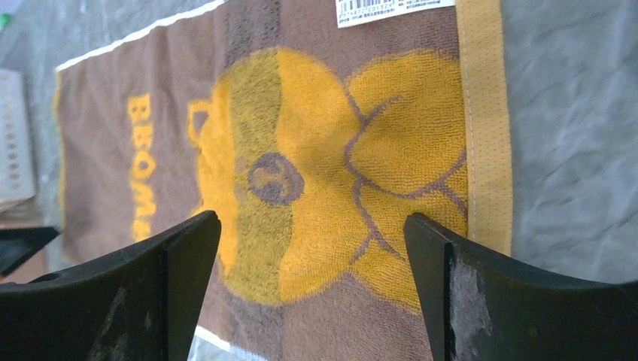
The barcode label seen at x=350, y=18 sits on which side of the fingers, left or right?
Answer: right
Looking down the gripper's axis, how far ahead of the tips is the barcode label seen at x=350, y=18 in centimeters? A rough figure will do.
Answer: 9
